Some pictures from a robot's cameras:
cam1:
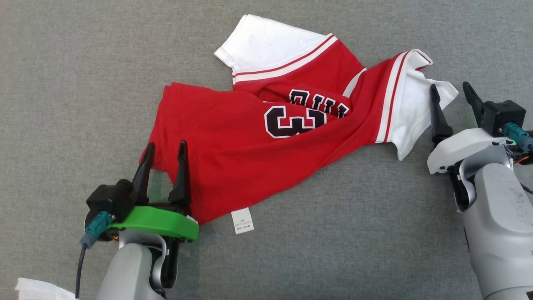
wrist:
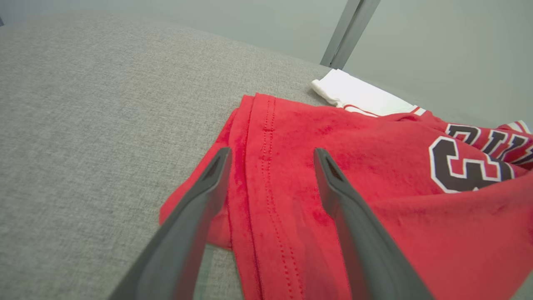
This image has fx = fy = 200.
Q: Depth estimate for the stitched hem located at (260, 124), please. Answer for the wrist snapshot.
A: 0.145 metres from the camera.
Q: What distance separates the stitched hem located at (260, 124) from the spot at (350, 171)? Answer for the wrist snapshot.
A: ~0.074 metres
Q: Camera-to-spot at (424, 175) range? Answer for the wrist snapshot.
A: Its depth is about 0.146 metres.
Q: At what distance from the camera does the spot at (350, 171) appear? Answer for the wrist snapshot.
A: It's about 0.146 metres away.
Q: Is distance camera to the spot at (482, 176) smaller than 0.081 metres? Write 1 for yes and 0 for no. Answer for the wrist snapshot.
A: 0
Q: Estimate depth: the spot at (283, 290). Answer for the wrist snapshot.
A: That's 0.088 metres.
